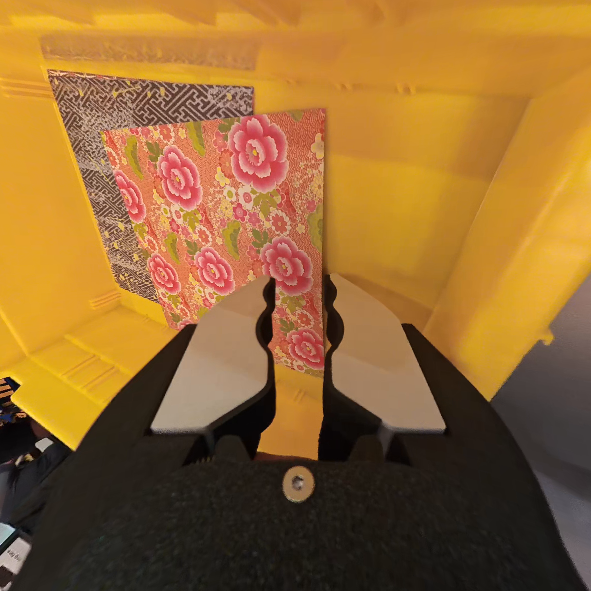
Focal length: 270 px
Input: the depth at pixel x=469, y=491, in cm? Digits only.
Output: 5.0
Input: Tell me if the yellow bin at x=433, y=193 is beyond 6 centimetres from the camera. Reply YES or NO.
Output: YES
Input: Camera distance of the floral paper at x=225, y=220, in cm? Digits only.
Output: 15.6
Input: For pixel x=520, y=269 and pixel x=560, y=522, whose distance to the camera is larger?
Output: pixel x=560, y=522
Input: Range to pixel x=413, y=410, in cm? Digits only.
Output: 6.5
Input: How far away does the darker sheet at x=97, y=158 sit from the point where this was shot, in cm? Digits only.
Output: 18.5
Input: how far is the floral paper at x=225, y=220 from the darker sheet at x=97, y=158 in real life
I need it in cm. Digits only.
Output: 10.9
